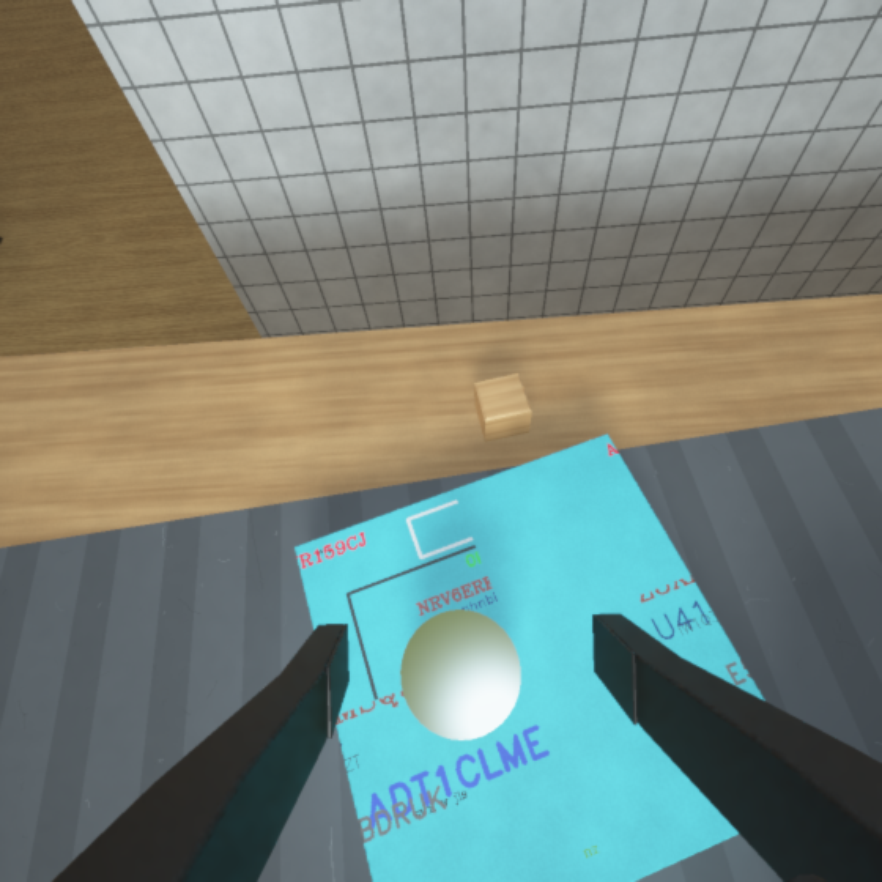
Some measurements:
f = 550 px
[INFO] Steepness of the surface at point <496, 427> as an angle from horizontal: 90°
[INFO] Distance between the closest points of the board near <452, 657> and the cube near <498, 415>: 0.022 meters
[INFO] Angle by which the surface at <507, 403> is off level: 1°
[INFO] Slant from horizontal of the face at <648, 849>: 0°
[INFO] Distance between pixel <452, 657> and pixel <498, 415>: 0.106 meters
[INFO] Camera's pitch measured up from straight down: 29°
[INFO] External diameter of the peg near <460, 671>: 0.035 meters
